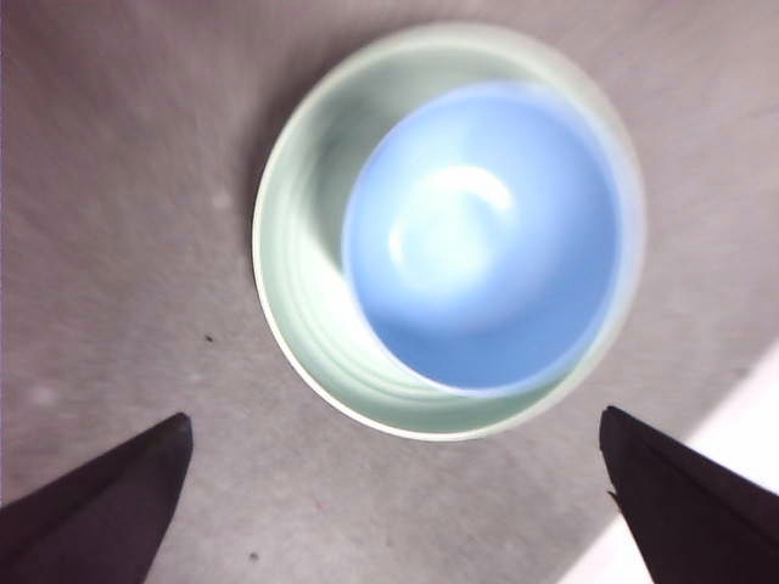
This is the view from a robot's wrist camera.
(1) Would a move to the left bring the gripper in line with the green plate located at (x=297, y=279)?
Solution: yes
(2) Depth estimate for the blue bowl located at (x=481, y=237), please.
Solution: 302 millimeters
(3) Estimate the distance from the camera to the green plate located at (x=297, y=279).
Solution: 279 millimeters
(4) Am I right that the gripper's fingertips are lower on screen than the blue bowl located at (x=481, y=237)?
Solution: yes
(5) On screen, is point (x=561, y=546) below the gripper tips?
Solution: yes
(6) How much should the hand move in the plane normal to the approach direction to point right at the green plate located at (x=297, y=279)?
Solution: left 52 millimeters; down 20 millimeters
